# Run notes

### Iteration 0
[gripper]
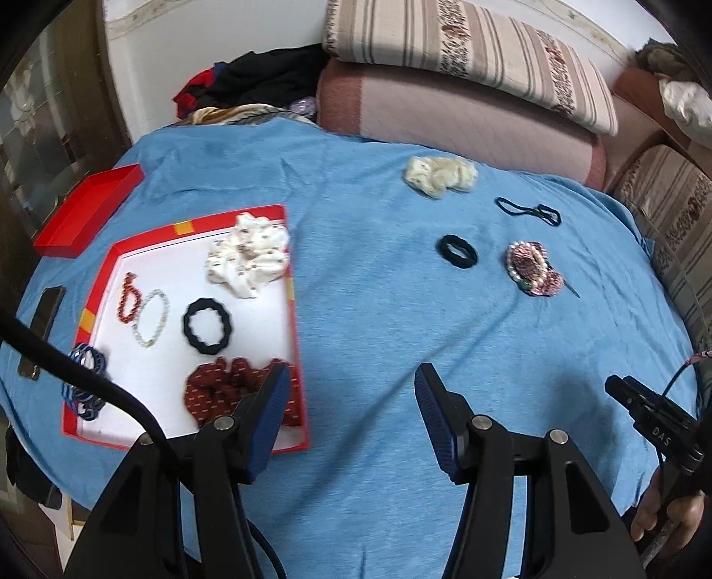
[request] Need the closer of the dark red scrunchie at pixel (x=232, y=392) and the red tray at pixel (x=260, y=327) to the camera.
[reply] The dark red scrunchie.
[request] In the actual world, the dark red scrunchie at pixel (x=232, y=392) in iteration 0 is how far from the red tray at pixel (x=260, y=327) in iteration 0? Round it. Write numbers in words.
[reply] Eight centimetres.
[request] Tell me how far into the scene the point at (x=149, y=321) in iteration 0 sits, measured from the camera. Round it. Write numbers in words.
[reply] Twenty-three centimetres.

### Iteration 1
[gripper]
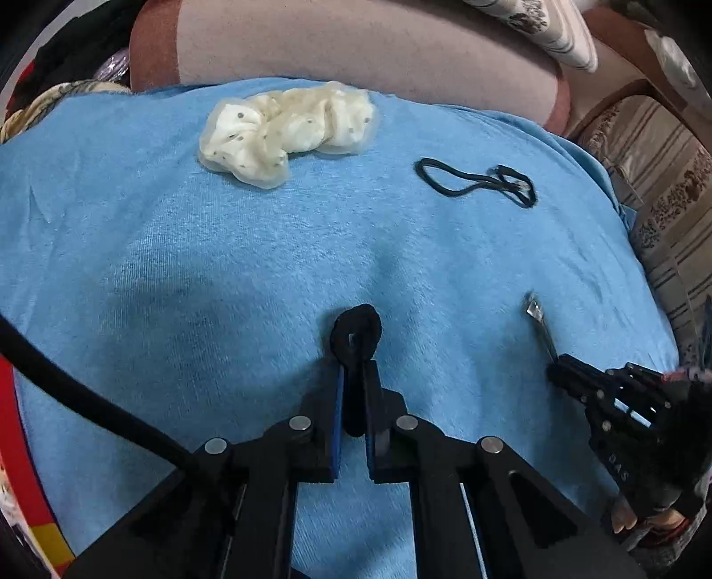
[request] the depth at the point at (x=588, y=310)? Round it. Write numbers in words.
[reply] Nineteen centimetres.
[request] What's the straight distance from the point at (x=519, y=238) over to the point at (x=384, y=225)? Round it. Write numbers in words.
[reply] Thirteen centimetres.
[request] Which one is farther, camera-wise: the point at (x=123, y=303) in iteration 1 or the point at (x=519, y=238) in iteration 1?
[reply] The point at (x=519, y=238) in iteration 1.
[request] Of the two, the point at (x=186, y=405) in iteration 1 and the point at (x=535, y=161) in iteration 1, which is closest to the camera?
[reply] The point at (x=186, y=405) in iteration 1.
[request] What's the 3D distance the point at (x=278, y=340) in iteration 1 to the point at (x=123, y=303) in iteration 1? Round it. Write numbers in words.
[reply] Nine centimetres.
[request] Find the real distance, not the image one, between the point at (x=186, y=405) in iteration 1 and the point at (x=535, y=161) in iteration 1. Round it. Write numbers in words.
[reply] Forty-four centimetres.
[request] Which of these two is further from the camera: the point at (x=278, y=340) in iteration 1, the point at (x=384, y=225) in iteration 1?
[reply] The point at (x=384, y=225) in iteration 1.
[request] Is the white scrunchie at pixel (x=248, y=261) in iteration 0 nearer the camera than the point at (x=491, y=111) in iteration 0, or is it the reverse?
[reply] The white scrunchie at pixel (x=248, y=261) in iteration 0.
